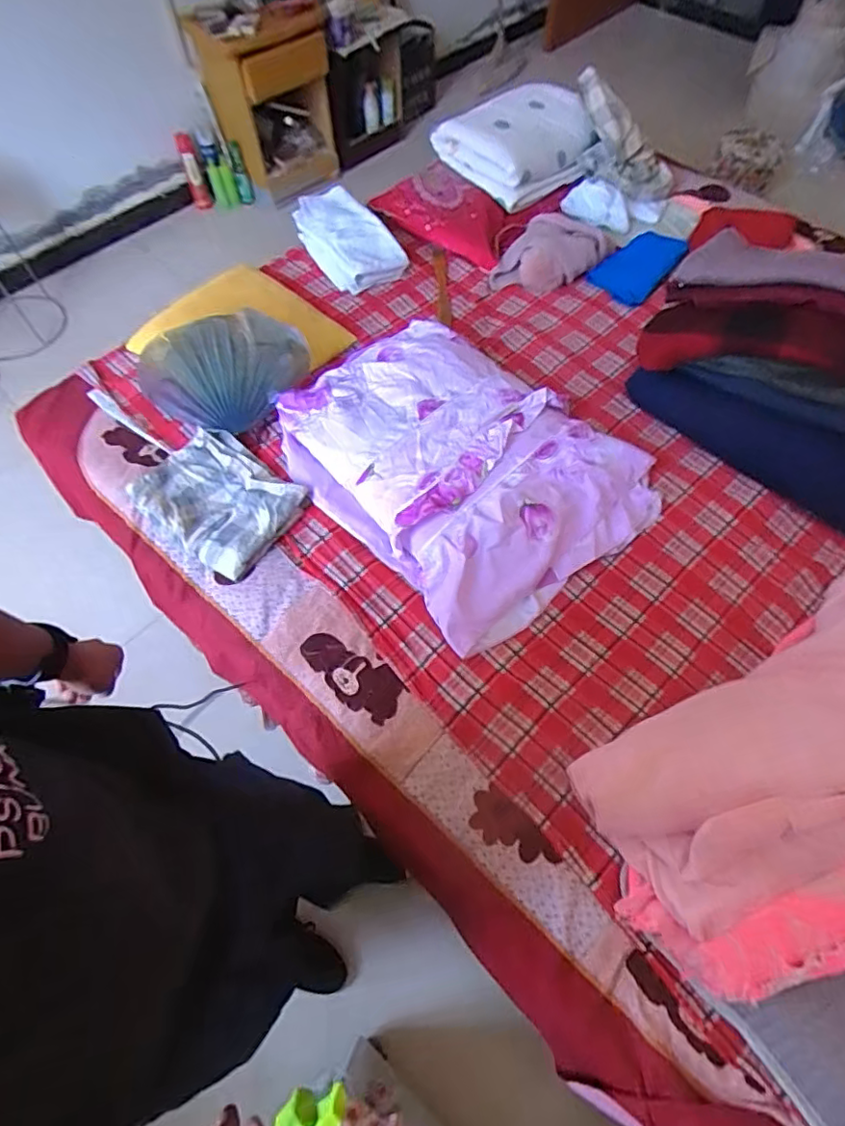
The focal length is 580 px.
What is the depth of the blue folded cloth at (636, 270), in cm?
158.0
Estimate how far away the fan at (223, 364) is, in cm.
130.8
